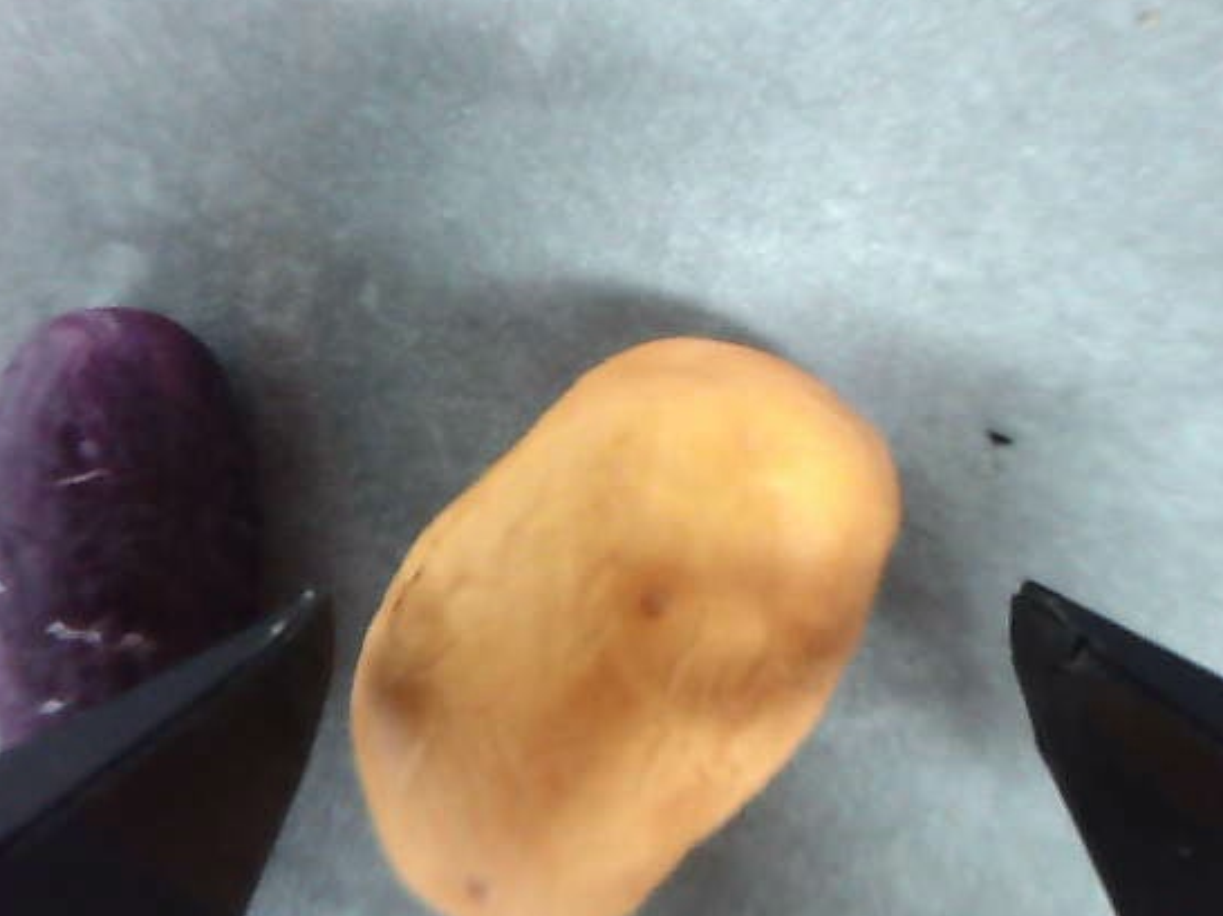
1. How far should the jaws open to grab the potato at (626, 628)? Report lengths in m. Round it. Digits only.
0.06
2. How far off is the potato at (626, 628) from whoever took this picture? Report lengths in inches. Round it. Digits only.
5
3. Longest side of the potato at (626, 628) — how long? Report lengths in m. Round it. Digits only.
0.09
